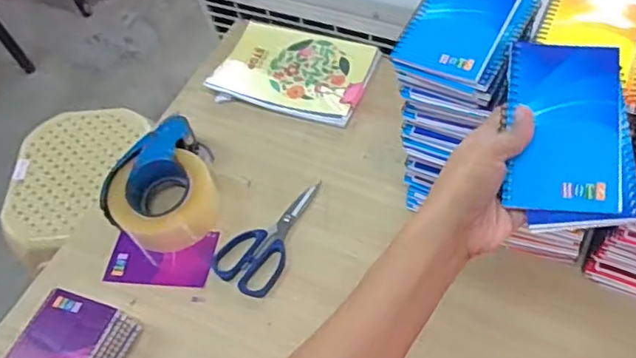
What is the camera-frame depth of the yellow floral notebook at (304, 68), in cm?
91.9
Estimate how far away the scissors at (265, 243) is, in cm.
77.7
